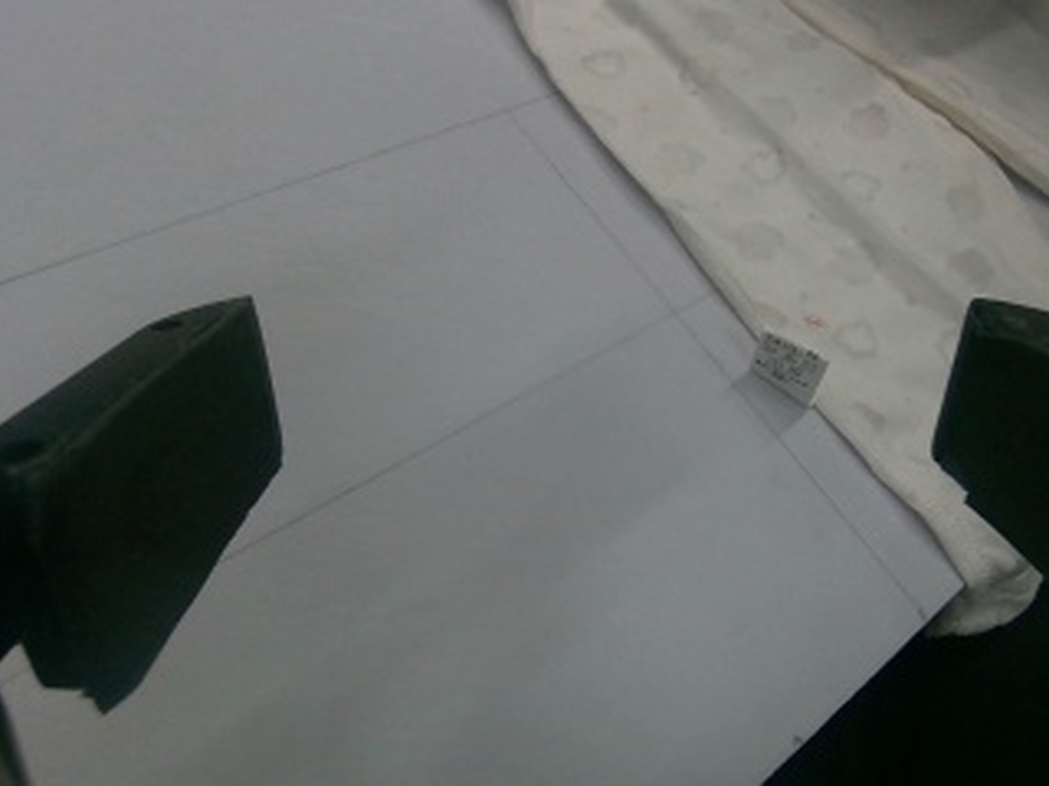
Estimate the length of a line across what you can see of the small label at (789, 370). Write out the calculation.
Physical span ≈ 1.9 cm
Edge pixels: (754, 355), (817, 383)
Span in the image = √((817 - 754)² + (383 - 355)²) = 69 px
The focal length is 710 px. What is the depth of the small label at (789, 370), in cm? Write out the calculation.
Distance from the camera = focal length × physical span / span in the image = 710 × 1.9 / 69 = 19.6 cm
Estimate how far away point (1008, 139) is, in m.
0.269
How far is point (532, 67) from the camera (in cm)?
25.2
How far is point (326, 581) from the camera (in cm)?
16.0
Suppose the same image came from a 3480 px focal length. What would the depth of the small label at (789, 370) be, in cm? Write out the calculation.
Distance from the camera = focal length × physical span / span in the image = 3480 × 1.9 / 69 = 95.8 cm
